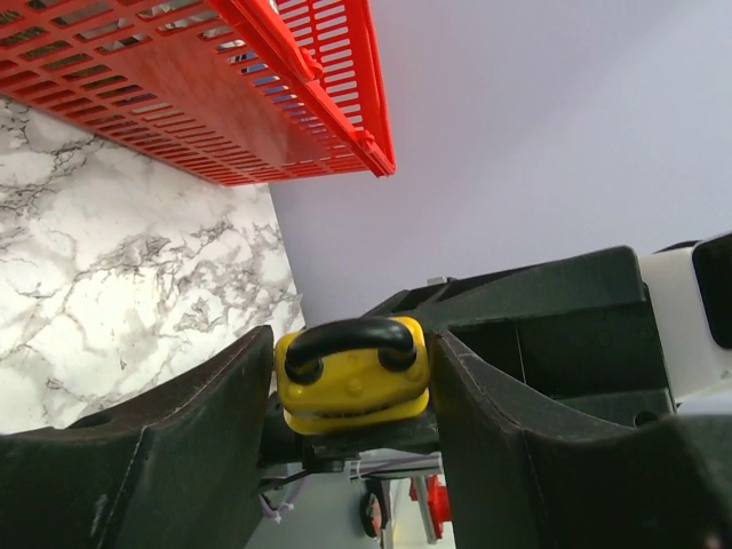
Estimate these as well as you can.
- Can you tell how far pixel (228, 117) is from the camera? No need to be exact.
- Approximately 40 cm.
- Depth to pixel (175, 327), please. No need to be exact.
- Approximately 49 cm.
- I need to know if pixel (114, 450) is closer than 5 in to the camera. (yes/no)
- Yes.
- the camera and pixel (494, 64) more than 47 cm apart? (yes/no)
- Yes.
